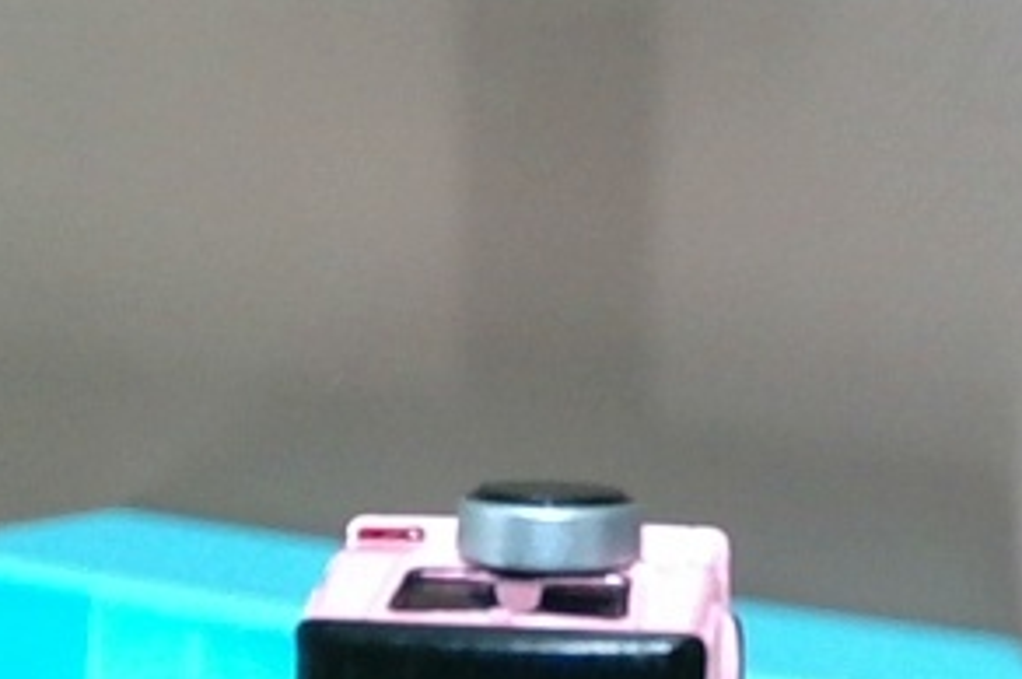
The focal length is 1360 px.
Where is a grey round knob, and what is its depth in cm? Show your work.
Position in the image: (540, 526)
Opposite edges: (460, 526), (638, 526)
Span in the image = 638 − 460 = 178 px
Real span ≈ 2.2 cm
Depth = focal length × real span / span in the image = 1360 × 2.2 / 178 = 16.8 cm
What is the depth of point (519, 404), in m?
0.41
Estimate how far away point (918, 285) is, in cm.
38.3
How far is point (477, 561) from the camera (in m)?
0.17
